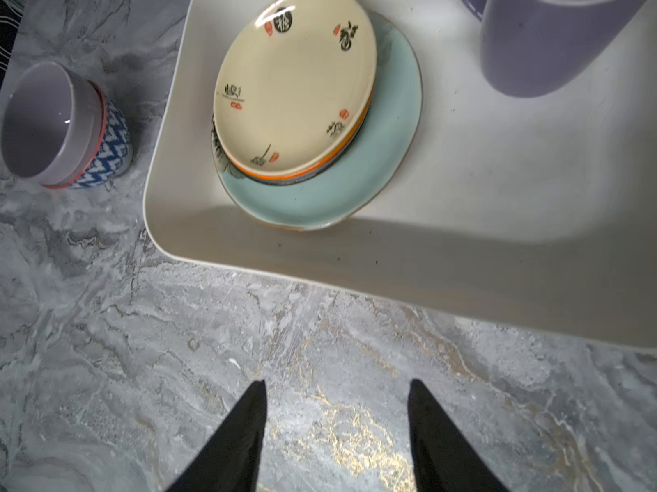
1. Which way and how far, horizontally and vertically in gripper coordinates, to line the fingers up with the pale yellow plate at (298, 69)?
Left 2.9 cm / up 10.3 cm.
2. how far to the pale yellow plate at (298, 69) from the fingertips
24.3 cm.
